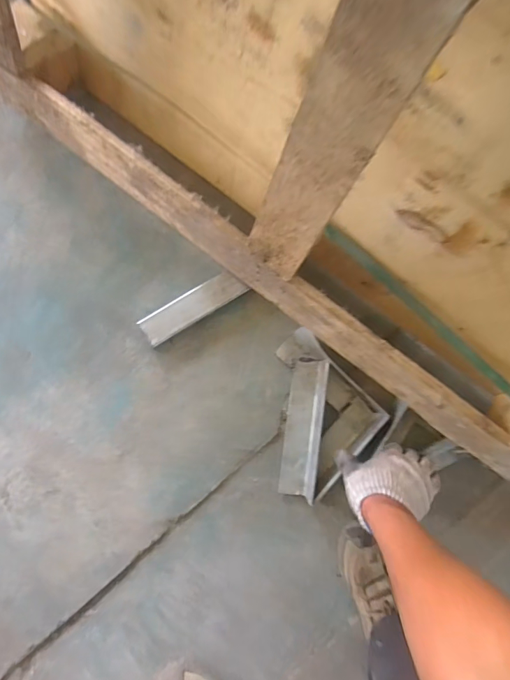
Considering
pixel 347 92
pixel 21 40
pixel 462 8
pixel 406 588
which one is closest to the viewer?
pixel 462 8

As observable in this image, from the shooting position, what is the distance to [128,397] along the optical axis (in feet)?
2.270

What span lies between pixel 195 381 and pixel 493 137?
0.528 metres

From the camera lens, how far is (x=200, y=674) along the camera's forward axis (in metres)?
0.652

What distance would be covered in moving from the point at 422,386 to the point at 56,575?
0.648 m

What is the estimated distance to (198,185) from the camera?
778 mm

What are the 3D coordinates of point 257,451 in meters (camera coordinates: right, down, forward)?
(0.004, 0.191, 0.711)

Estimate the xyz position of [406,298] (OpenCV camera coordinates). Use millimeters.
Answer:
(232, -64, 638)

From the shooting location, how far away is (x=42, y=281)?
2.307 feet

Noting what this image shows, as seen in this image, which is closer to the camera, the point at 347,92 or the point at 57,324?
the point at 347,92

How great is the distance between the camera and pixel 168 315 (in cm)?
67.9

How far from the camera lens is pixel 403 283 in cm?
62.5

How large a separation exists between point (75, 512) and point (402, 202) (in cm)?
67.7

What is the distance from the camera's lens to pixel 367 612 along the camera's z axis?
650 millimetres

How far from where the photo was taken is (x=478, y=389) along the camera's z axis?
74.5cm

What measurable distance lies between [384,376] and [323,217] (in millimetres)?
292

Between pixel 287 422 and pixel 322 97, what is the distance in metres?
0.492

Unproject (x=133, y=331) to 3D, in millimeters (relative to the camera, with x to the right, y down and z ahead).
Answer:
(-205, -15, 701)

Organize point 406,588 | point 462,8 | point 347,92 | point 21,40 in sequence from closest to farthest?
point 462,8, point 347,92, point 406,588, point 21,40

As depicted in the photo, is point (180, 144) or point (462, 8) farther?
point (180, 144)

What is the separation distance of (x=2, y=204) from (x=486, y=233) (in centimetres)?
74.8

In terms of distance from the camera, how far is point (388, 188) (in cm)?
52.4
